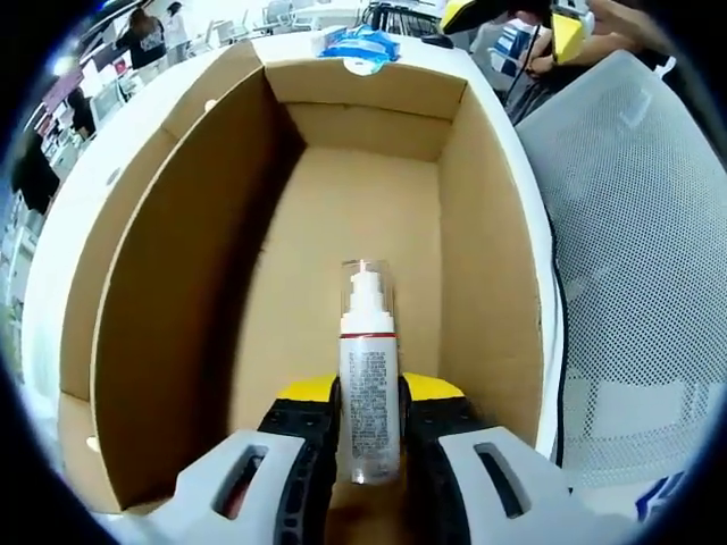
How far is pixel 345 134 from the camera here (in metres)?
0.181

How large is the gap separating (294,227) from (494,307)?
13.7 centimetres

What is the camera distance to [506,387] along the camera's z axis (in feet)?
0.226

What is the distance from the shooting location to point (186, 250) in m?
0.100

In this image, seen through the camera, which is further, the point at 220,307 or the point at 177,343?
the point at 220,307

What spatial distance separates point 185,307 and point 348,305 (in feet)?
0.304

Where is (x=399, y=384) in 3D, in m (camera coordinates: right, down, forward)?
(0.013, 0.055, 0.107)

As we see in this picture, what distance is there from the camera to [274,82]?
128 mm

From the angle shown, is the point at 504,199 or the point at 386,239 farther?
the point at 386,239

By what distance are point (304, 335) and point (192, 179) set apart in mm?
111

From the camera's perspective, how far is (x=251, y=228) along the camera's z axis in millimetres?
158

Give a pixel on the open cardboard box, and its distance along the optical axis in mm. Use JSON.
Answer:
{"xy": [489, 227], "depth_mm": 101}

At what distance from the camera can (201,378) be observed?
109 millimetres

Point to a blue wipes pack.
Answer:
[359, 45]

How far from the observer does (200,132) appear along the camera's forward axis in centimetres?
8.9

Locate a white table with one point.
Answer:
(80, 193)

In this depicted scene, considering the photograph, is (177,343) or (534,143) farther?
(534,143)

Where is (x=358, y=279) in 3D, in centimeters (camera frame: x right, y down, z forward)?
(-0.7, 0.5, 12.9)

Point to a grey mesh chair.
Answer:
[636,250]

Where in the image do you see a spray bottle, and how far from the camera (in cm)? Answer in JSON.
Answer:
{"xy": [368, 392], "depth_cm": 10.0}

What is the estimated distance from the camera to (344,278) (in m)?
0.136

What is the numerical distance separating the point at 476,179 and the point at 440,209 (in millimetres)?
63
